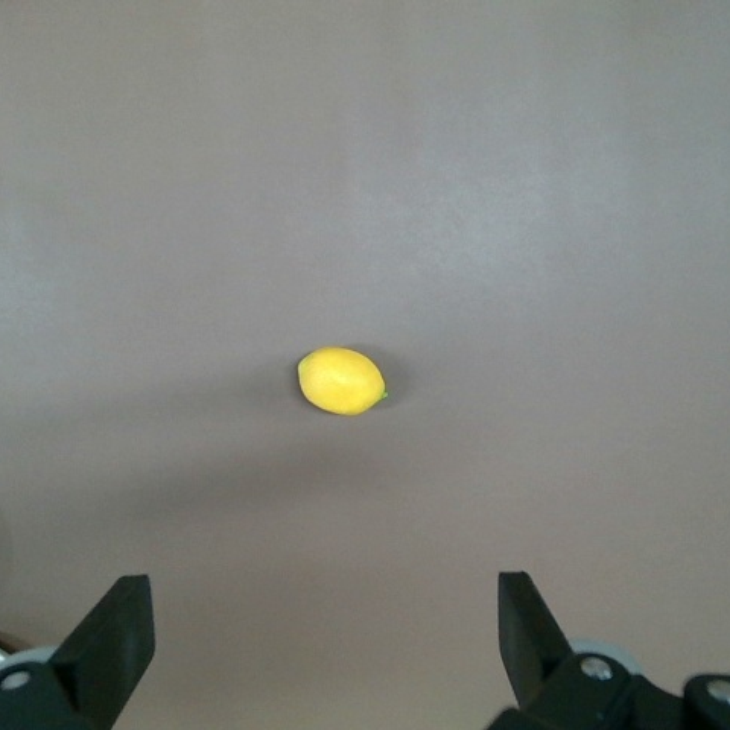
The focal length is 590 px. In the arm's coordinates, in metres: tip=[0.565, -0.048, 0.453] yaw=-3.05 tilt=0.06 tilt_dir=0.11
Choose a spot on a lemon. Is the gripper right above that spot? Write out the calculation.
Lemon: at (339, 379)
Where the gripper would land: (376, 379)
Error right in the image ~ -0.034 m
Error up in the image ~ 0.003 m
Image right, in the arm's axes = (cos(yaw), sin(yaw)) = (cos(-3.05), sin(-3.05)) = (-0.996, -0.091)
Image up, in the arm's axes = (-sin(yaw), cos(yaw)) = (0.091, -0.996)
Move = error right * image right + error up * image up = -0.034 * (-0.996, -0.091) + 0.003 * (0.091, -0.996) = (0.034, 0.000) m
Target = tip + move = (0.565, -0.048) + (0.034, 0.000) = (0.599, -0.048) m
Distance to move = sqrt(0.034**2 + 0.000**2) = 0.034 m
Lined up (within 0.02 m)? 0.034 >= 0.02, so no
